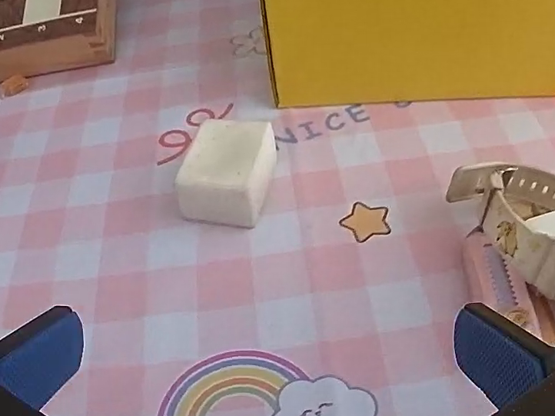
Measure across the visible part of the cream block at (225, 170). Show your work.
True span ≈ 5.8 cm
Edges: (216, 225), (234, 121)
Span in pixels = √((234 − 216)² + (225 − 121)²) = 106 px
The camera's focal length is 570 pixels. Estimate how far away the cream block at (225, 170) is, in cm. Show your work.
Distance from the camera = focal length × true span / span in pixels = 570 × 5.8 / 106 = 31.2 cm
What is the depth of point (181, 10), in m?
0.47
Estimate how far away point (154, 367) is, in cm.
24.4
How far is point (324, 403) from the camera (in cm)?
22.4
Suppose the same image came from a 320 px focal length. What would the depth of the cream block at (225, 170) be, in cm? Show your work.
Distance from the camera = focal length × true span / span in pixels = 320 × 5.8 / 106 = 17.5 cm
